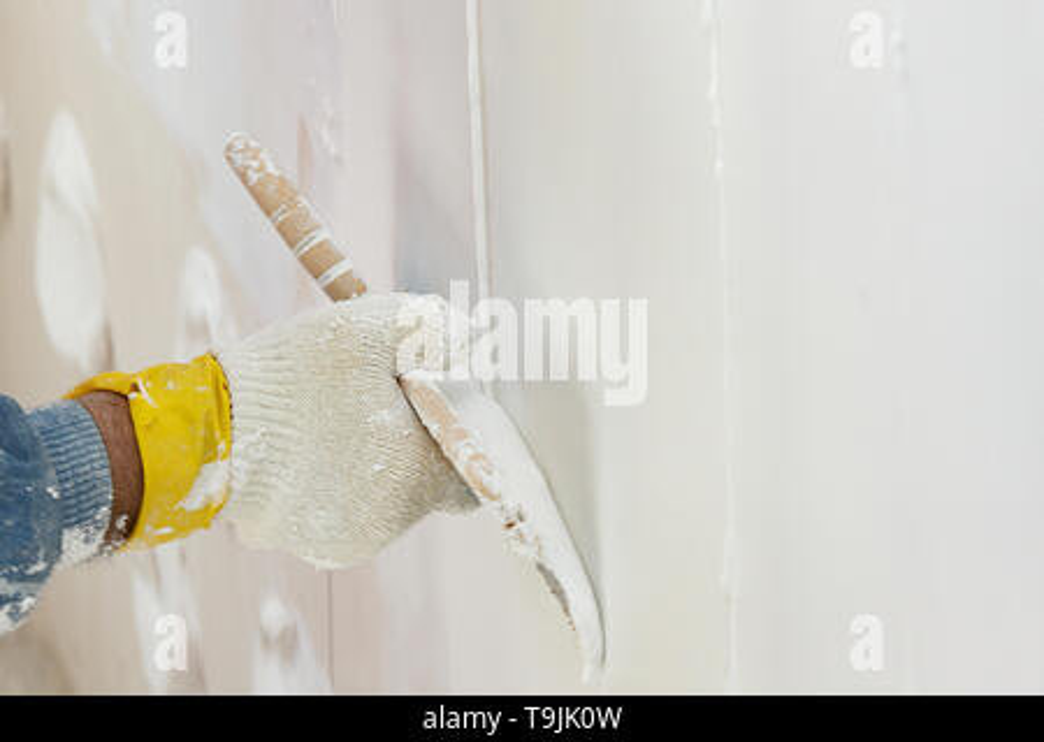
Query: What's the yellow glove cuff at (177, 444)'s width (millimeters)? Format: JSON
Result: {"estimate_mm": 72}
Query: camera to the shirt cuff at (77, 476) distance pls
In millimeters, please. Format: JSON
Result: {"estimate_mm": 653}
Query: Width across the white knit glove at (330, 437), please. In millimeters, please. Format: JSON
Result: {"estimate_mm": 109}
Query: how far away is the putty knife at (444, 409) from the camera in this shot
In millimeters, please. Format: JSON
Result: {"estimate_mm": 679}
Query: Let me know the length of the putty knife at (444, 409). In millimeters, please. Format: JSON
Result: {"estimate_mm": 277}
Query: How much distance separates the camera from the yellow glove cuff at (177, 444) (millimeters)? Format: JSON
Result: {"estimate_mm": 673}
